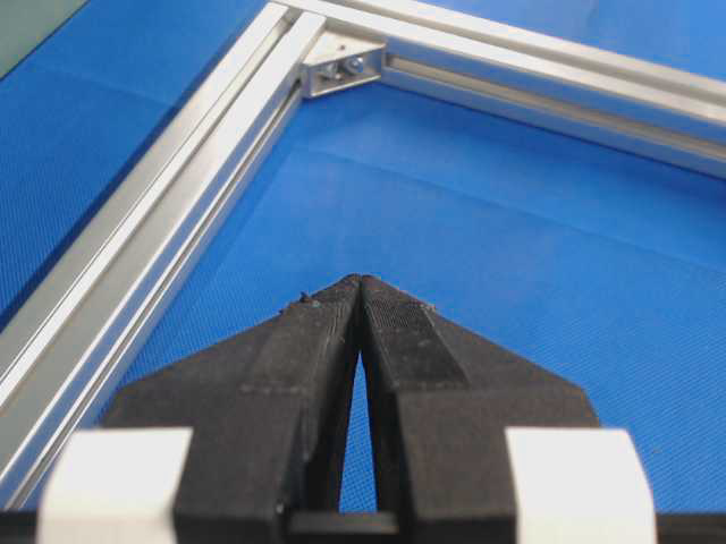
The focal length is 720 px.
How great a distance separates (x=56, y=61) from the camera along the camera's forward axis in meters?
0.345

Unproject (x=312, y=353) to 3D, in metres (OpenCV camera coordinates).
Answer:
(-0.005, 0.011, 0.094)

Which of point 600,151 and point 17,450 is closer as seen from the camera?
point 17,450

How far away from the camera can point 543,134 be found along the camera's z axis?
1.083ft

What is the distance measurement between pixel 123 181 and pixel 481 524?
23.4 cm

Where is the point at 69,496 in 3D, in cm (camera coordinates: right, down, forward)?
(-2.4, 2.0, 6.2)

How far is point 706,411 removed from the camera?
0.805 ft

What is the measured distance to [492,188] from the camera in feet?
1.006

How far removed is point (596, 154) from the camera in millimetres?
325

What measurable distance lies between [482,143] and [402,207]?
5.6cm

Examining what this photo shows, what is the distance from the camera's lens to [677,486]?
228mm

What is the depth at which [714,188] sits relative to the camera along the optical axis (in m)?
0.318

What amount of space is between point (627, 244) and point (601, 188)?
3.1 centimetres

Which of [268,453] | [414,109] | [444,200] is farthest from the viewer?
[414,109]

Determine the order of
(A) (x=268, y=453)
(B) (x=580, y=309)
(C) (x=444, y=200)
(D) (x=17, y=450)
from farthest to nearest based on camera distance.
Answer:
(C) (x=444, y=200), (B) (x=580, y=309), (D) (x=17, y=450), (A) (x=268, y=453)

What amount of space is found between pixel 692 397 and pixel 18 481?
21.7 cm

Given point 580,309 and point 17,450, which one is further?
point 580,309

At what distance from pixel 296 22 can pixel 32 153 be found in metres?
0.132

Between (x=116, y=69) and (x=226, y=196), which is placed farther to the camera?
(x=116, y=69)

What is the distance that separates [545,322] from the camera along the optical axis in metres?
0.265

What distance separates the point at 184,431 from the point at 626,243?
0.259 m

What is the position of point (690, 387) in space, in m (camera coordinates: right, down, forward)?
(0.119, 0.042, 0.251)

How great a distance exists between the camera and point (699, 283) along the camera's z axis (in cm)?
28.1
